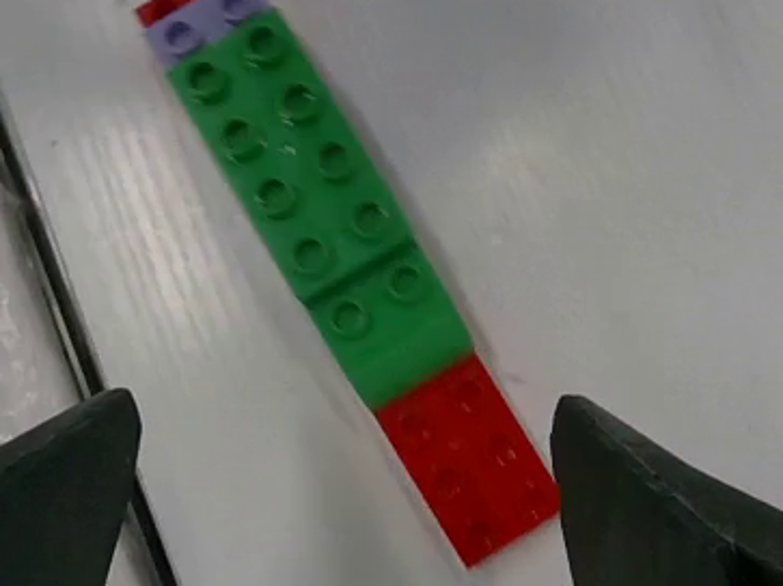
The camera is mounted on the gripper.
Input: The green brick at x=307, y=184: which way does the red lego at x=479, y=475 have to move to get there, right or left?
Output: left
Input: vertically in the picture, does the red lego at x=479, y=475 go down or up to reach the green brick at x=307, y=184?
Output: up
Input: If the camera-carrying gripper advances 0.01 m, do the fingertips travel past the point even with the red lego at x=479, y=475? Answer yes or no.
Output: no
